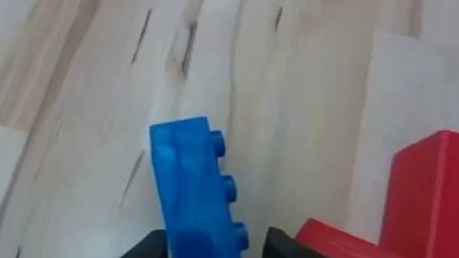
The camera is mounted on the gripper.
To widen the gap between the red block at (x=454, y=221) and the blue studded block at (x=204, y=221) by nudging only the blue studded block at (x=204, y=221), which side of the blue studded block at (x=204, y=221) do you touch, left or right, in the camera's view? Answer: right
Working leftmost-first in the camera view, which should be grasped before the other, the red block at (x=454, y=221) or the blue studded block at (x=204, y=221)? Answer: the blue studded block
